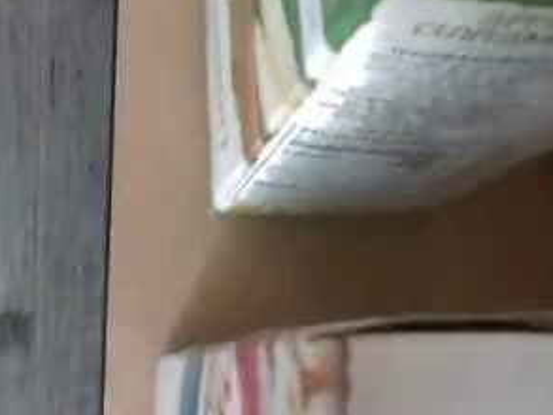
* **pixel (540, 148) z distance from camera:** 9.2 inches
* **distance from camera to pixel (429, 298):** 13.1 inches
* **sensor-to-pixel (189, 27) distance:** 13.3 inches
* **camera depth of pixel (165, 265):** 12.9 inches
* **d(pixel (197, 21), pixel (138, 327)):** 3.6 inches
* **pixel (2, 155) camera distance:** 16.0 inches
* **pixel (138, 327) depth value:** 12.8 inches
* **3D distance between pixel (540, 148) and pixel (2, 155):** 9.0 inches
